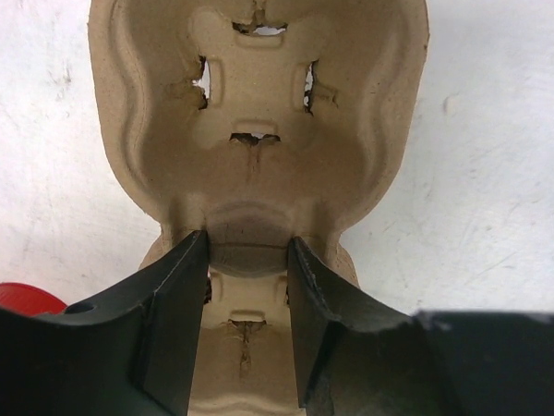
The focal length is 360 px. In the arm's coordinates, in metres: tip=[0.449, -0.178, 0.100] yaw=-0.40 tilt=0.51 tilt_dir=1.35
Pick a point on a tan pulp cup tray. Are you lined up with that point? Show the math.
Tan pulp cup tray: pixel (253, 85)
Going straight down, the gripper lands at: (247, 241)
Error right in the picture: about 0.000 m
Error up in the picture: about 0.060 m
Picture right, in the arm's axes = (cos(yaw), sin(yaw)) = (cos(-0.40), sin(-0.40)) = (0.921, -0.389)
Picture up, in the arm's axes = (-sin(yaw), cos(yaw)) = (0.389, 0.921)
Move = error right * picture right + error up * picture up = 0.000 * (0.921, -0.389) + 0.060 * (0.389, 0.921) = (0.023, 0.055) m
Target = tip + move = (0.449, -0.178) + (0.023, 0.055) = (0.472, -0.123) m
Length of the move = sqrt(0.023^2 + 0.055^2) = 0.060 m
Lined up (within 0.02 m)? 0.060 >= 0.02, so no
